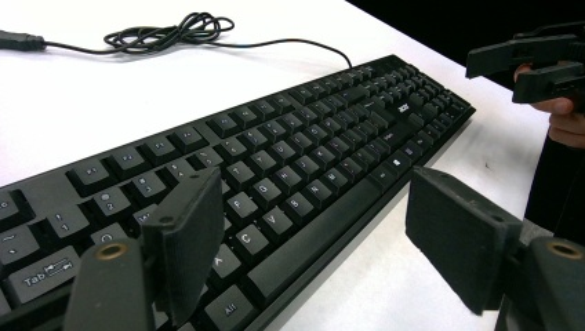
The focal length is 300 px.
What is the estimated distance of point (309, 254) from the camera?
16.1 centimetres

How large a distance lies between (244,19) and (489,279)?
401 mm

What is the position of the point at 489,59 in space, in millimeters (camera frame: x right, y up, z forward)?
(181, 98, 273)

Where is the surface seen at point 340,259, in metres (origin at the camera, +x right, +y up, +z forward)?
(0.029, -0.058, 0.185)

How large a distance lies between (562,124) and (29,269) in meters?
0.401

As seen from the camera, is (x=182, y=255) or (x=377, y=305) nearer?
(x=182, y=255)

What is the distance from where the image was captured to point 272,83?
0.303 m

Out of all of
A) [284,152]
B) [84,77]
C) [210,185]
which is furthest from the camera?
[84,77]

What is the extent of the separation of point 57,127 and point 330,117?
19.4cm

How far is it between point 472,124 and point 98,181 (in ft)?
1.264

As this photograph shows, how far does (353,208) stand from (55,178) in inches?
6.51

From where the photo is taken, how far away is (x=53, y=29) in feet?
0.870

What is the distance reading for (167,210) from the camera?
7.2 centimetres

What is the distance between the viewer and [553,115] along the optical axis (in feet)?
0.929

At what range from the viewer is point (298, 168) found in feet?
0.657

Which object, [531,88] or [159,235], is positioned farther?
[531,88]

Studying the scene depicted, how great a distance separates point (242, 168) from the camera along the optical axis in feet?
0.604

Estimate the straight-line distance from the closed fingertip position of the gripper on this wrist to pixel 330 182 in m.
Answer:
0.087

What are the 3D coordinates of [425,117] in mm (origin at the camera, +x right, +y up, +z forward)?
(135, 49, 302)

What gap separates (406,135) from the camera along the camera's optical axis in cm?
26.7

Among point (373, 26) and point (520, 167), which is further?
point (373, 26)

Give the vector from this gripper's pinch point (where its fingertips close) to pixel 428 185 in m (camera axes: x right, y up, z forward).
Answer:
(0.029, 0.002, -0.029)

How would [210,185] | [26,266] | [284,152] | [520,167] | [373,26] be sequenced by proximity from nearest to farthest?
[210,185], [26,266], [284,152], [520,167], [373,26]

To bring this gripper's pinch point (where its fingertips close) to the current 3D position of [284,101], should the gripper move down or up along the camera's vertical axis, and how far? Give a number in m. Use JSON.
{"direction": "up", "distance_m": 0.060}

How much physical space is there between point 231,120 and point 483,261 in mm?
175

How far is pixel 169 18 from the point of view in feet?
1.108

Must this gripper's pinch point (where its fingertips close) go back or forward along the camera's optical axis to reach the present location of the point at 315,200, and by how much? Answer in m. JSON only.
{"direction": "forward", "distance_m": 0.073}
